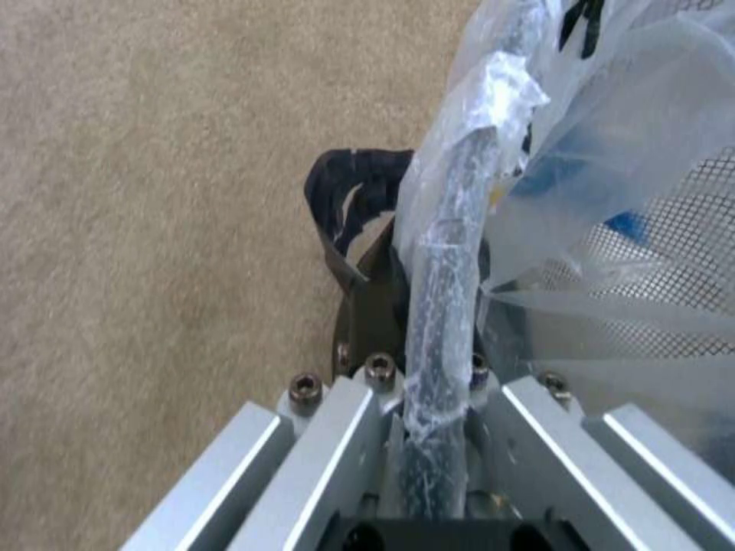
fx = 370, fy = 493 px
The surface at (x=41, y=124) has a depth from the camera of 13.6 inches.
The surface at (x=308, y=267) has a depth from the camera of 14.4 inches.
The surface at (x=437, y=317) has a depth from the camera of 3.5 inches.
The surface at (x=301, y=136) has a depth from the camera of 15.6 inches.
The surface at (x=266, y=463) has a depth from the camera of 3.1 inches.
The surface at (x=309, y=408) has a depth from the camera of 3.7 inches.
